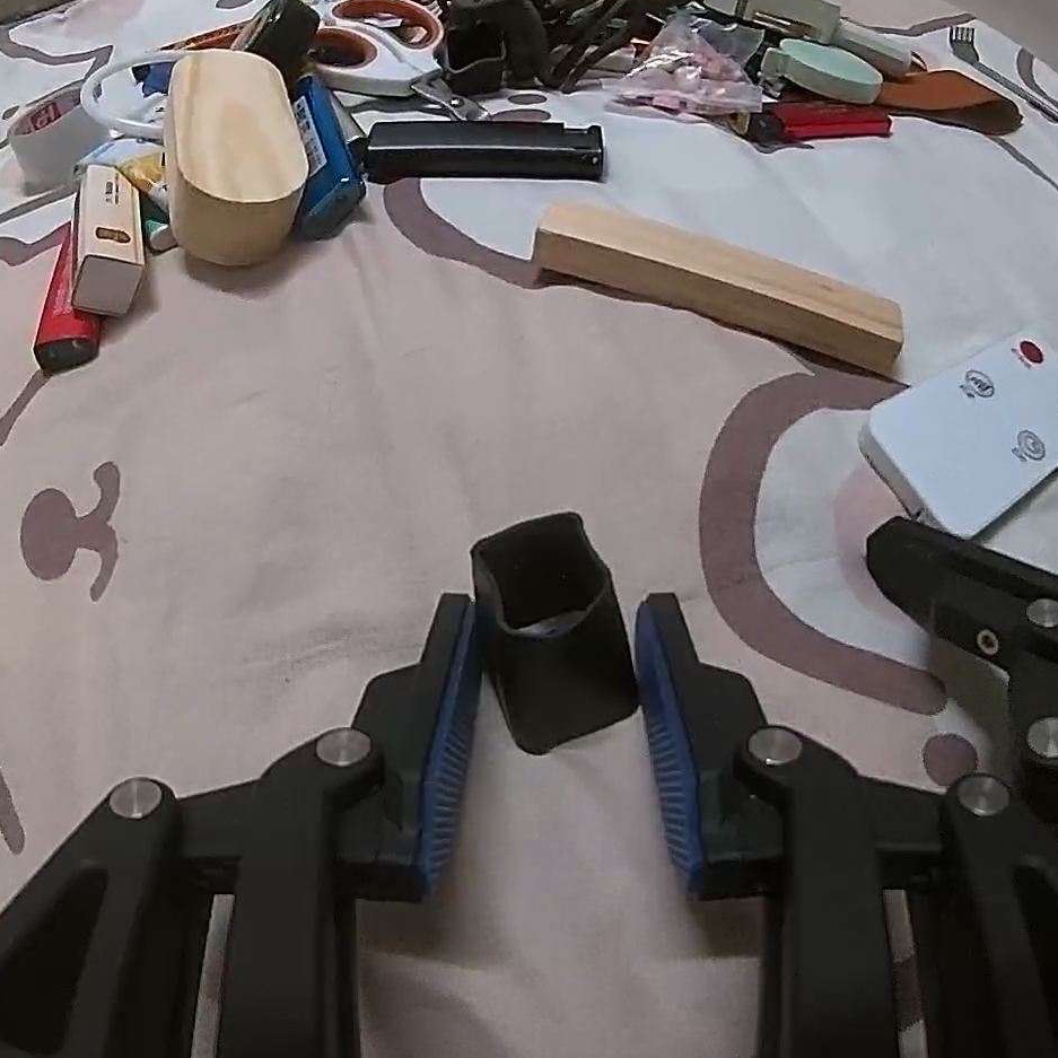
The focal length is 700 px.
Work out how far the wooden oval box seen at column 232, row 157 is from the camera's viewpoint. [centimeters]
It's roughly 16.7cm from the lens.

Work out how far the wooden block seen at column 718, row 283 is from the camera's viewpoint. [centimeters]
It's roughly 16.2cm from the lens.

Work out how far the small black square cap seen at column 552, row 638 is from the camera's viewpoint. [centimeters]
It's roughly 10.3cm from the lens.

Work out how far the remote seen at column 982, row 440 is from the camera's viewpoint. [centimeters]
It's roughly 14.8cm from the lens.

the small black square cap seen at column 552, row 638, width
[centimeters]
2.3cm wide.

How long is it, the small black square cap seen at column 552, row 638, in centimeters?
3.8cm end to end.

